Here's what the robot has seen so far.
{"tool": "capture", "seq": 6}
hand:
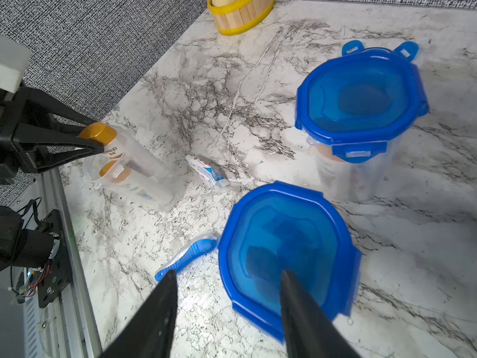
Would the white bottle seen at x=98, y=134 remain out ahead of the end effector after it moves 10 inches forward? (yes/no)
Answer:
No.
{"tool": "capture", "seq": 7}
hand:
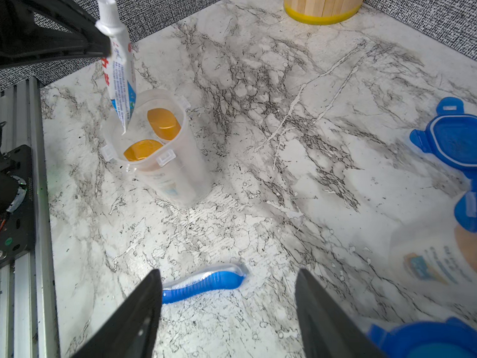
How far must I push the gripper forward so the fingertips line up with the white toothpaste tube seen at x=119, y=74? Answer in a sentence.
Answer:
In the pointing direction, the distance still to close between the jaws and the white toothpaste tube seen at x=119, y=74 is 4.1 inches.
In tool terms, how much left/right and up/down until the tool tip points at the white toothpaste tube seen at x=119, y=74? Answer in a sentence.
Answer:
Centering the claw on the white toothpaste tube seen at x=119, y=74 means moving it 3.3 inches left and 2.8 inches up.
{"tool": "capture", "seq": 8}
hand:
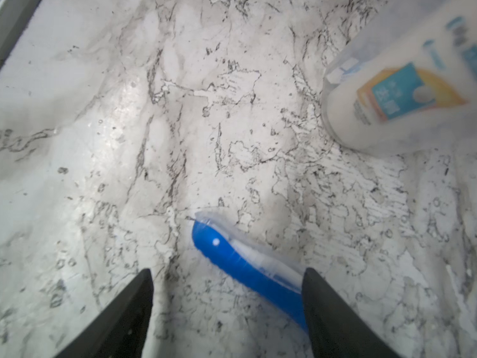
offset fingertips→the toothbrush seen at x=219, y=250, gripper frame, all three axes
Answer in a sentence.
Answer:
Seen from the gripper's frame, the fingertips reach the toothbrush seen at x=219, y=250 by moving 0.2 inches left, 0.2 inches up and 0.5 inches forward.
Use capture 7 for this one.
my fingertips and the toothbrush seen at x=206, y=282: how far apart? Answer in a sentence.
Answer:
Distance from the claw tips to the toothbrush seen at x=206, y=282 is estimated at 6.8 inches.
